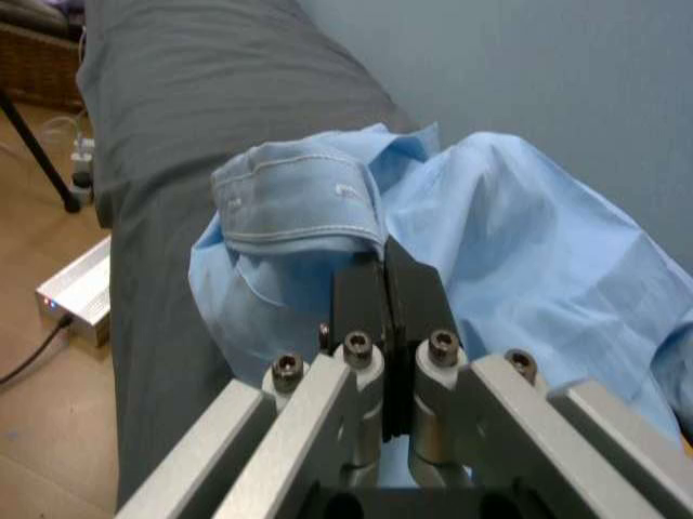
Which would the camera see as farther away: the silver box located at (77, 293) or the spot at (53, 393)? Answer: The silver box located at (77, 293).
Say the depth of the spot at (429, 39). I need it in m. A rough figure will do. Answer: ~0.77 m.
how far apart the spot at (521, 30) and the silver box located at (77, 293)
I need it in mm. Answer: ~939 mm.
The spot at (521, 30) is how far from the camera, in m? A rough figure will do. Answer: ~0.61 m.
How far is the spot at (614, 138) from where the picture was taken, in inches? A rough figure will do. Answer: ~20 in.
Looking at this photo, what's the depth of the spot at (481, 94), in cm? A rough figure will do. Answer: ~68 cm.
